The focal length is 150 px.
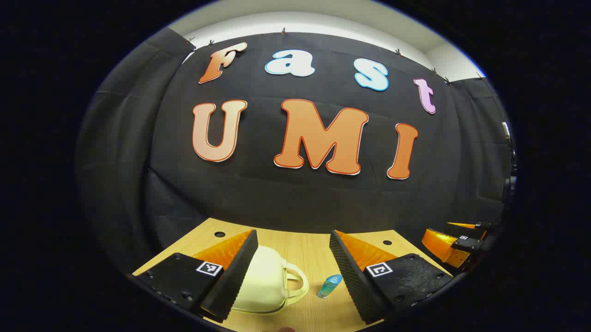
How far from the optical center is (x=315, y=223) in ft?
2.343

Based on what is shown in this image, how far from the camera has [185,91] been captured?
606mm

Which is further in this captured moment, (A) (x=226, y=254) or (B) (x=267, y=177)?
(B) (x=267, y=177)

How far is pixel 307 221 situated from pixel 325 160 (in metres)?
0.359

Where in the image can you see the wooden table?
(305, 249)

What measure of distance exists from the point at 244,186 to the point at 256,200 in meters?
0.097

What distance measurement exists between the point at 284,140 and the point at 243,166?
0.751 feet

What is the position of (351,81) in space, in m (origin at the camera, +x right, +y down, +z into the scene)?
(0.292, -0.518, 0.600)

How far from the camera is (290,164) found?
2.121 ft

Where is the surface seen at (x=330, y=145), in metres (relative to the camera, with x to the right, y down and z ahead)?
(0.159, -0.122, 0.634)

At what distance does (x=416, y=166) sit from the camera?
665mm

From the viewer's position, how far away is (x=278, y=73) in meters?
0.603

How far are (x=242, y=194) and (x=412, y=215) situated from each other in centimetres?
105.0

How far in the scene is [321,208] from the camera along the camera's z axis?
2.295 ft

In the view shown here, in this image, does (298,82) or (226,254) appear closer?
(226,254)

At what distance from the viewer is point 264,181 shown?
0.673 metres

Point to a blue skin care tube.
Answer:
(330,286)

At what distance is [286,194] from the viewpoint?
0.688 meters

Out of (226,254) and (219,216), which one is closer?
(226,254)

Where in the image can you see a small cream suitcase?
(263, 281)
